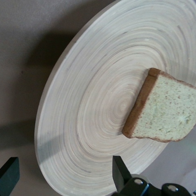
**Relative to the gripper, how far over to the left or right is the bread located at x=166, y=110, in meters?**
0.160 m right.

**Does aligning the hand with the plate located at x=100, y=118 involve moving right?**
Yep

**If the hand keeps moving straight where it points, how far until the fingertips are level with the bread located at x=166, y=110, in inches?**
Around 4.0 in forward.

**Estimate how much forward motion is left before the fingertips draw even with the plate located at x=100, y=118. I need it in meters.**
0.067 m from the fingertips.

